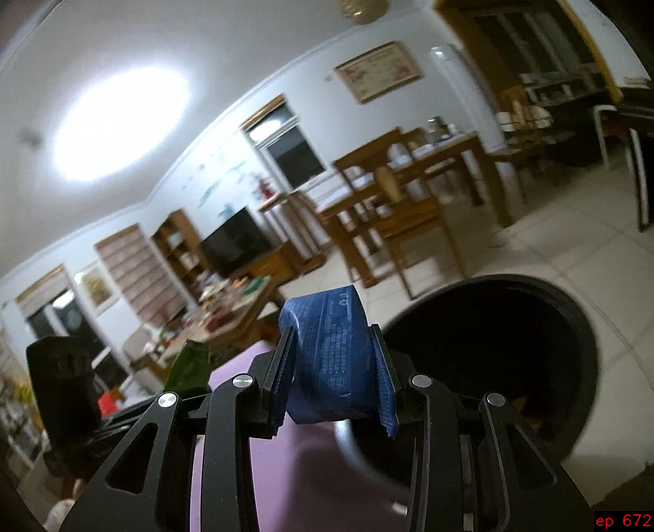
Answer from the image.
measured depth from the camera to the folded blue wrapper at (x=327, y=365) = 0.1 metres
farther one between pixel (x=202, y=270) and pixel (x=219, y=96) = pixel (x=202, y=270)
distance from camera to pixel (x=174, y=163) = 3.7 metres
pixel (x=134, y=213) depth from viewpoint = 3.8 metres
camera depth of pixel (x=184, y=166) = 3.7 metres
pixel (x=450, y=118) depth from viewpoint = 2.8 metres
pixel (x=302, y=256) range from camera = 3.8 metres
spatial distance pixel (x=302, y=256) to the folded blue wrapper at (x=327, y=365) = 3.7 metres
